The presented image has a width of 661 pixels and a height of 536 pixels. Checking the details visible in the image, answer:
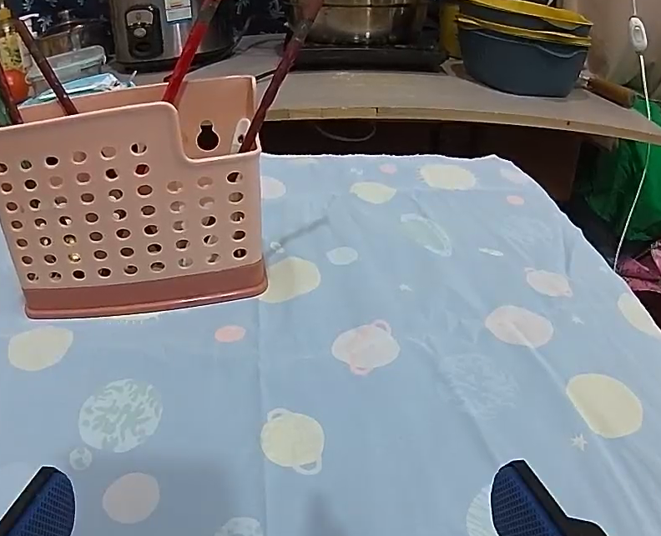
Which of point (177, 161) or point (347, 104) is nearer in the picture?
point (177, 161)

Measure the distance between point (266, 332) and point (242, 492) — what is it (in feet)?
0.39

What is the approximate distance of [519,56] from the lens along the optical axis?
0.72 meters

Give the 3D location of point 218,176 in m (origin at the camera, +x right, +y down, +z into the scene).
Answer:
(-0.069, -0.058, 0.316)

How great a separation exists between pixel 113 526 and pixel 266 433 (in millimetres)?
94

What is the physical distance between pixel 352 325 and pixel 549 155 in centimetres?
65.1

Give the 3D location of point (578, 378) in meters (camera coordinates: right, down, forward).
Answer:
(0.159, 0.066, 0.298)

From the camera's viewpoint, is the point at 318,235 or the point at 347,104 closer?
the point at 318,235

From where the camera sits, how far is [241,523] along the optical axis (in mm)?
218

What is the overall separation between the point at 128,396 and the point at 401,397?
15.8cm

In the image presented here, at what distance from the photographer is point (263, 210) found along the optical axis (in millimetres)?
468

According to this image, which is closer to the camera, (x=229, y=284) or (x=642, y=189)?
(x=229, y=284)

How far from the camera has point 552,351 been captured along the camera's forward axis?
12.51 inches

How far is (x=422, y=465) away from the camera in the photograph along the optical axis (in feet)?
0.81

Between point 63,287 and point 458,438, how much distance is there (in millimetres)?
278

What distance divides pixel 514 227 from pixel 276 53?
72.5 cm

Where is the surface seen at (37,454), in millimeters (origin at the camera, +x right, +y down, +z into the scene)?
(-162, 101, 241)

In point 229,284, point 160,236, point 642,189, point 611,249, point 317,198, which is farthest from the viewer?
point 611,249

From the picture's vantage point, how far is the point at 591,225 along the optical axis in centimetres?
91.1

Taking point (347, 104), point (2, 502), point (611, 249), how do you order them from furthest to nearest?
point (611, 249), point (347, 104), point (2, 502)

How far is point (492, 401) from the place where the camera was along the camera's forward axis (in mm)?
282

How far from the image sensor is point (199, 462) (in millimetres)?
246

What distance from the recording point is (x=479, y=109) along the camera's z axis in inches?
26.98
